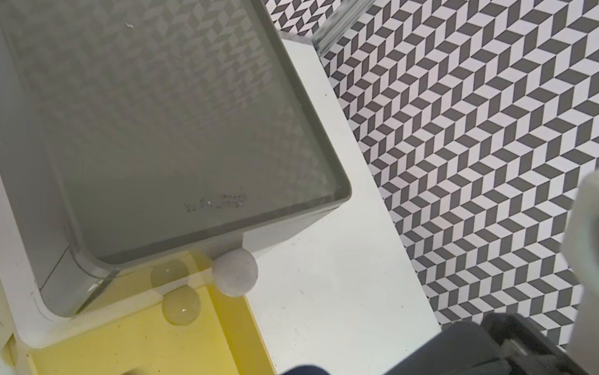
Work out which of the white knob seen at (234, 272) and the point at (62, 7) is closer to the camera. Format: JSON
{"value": "point at (62, 7)"}

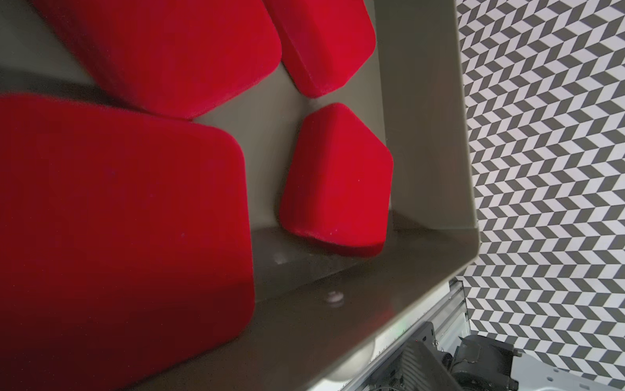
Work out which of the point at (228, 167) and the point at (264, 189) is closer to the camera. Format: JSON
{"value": "point at (228, 167)"}

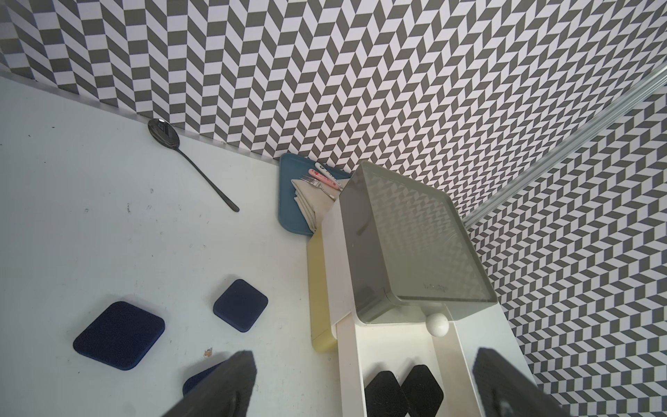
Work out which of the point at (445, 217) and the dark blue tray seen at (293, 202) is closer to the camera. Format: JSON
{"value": "point at (445, 217)"}

